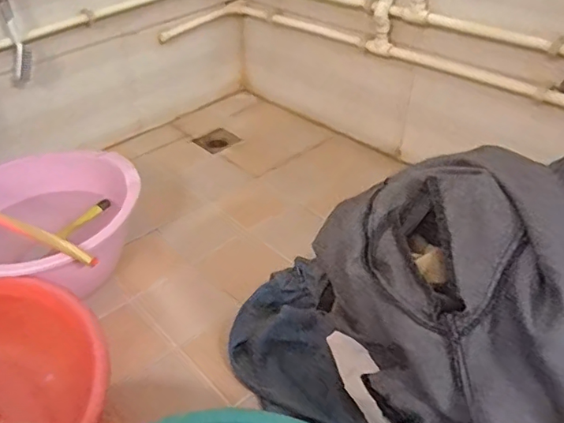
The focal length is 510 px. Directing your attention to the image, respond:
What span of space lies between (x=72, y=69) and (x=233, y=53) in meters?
0.494

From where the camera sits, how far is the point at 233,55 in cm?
152.2

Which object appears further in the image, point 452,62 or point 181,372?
point 452,62

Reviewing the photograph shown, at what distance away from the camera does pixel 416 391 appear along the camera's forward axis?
52.3 centimetres

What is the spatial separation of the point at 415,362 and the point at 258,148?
3.214 ft

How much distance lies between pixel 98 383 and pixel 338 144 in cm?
92.8

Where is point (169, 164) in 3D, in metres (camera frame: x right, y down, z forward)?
(-0.301, -0.125, 1.317)

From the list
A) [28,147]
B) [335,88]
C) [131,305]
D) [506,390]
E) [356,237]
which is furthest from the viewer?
[335,88]

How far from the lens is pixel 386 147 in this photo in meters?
1.349

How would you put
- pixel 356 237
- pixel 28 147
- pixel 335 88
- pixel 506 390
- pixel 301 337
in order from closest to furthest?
pixel 506 390 → pixel 356 237 → pixel 301 337 → pixel 28 147 → pixel 335 88

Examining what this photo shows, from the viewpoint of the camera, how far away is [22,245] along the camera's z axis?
0.954 m

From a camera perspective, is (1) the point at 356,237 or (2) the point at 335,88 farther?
(2) the point at 335,88

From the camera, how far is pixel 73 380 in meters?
0.757

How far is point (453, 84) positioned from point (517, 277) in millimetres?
755

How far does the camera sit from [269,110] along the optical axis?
1552 mm

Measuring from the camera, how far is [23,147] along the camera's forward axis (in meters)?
1.224

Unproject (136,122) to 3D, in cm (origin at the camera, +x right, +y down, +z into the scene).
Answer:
(-41.5, -25.4, 140.4)

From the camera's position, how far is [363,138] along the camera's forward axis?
4.503 feet

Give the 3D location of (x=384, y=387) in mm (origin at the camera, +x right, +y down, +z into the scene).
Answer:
(102, 180, 535)

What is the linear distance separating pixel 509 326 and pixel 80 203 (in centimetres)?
89.4

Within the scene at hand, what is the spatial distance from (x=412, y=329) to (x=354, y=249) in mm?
102

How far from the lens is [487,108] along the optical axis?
1117 millimetres

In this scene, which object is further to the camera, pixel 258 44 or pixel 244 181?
pixel 258 44
